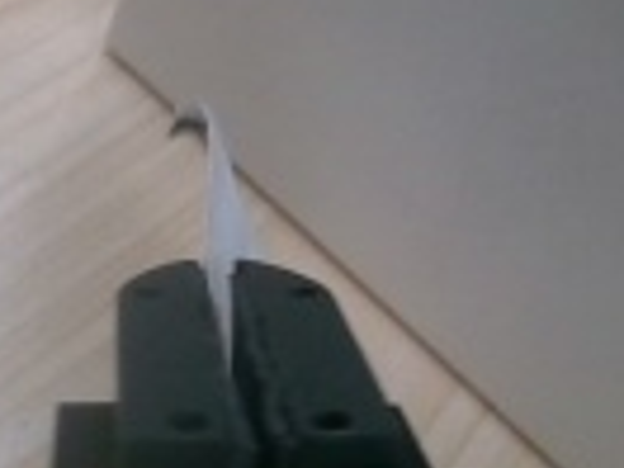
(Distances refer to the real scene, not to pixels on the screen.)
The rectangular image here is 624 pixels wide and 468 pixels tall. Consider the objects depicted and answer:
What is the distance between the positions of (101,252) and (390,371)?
0.047 metres

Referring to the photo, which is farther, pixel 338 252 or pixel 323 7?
pixel 338 252

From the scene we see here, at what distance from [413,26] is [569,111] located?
2.2cm

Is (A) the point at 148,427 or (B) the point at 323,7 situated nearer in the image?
(A) the point at 148,427

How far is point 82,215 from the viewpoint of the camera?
152 millimetres

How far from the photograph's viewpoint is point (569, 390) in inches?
5.94

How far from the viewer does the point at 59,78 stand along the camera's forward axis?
163 mm

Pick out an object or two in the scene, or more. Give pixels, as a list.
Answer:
- thin white packet (215, 205)

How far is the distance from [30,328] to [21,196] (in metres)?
0.022

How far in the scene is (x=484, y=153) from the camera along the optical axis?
5.44 inches

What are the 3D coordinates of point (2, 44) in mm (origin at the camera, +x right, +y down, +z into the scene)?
(-50, -31, 162)

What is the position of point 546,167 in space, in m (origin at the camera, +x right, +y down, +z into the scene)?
(0.028, -0.008, 0.134)

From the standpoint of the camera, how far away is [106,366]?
141 millimetres

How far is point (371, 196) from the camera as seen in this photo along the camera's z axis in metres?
0.153

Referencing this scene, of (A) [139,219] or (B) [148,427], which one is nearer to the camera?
(B) [148,427]

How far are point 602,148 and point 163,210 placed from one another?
64 mm

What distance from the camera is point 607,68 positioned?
0.123 m

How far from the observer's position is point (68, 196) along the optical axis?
0.153 m
